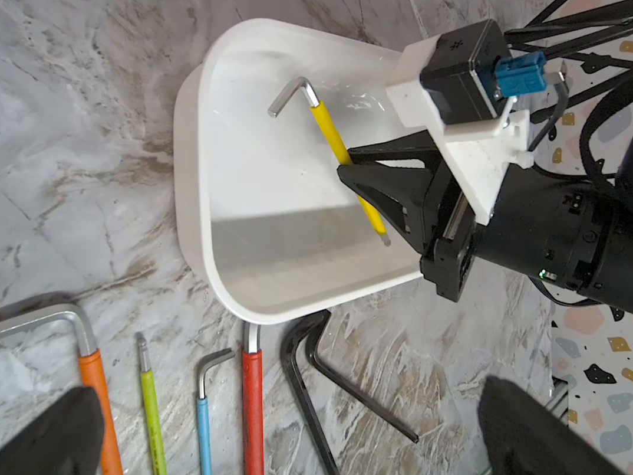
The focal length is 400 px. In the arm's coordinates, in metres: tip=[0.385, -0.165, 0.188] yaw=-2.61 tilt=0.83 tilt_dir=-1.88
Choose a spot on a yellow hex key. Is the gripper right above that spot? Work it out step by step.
Yellow hex key: at (300, 84)
Where the gripper would land: (101, 285)
Error right in the picture ~ 0.114 m
Error up in the picture ~ 0.120 m
Picture right, in the arm's axes = (cos(yaw), sin(yaw)) = (cos(-2.61), sin(-2.61)) = (-0.862, -0.507)
Picture up, in the arm's axes = (-sin(yaw), cos(yaw)) = (0.507, -0.862)
Move = error right * picture right + error up * picture up = 0.114 * (-0.862, -0.507) + 0.120 * (0.507, -0.862) = (-0.037, -0.161) m
Target = tip + move = (0.385, -0.165) + (-0.037, -0.161) = (0.348, -0.326) m
Length of the move = sqrt((-0.037)**2 + (-0.161)**2) = 0.165 m
Lined up (within 0.02 m)? 0.165 >= 0.02, so no
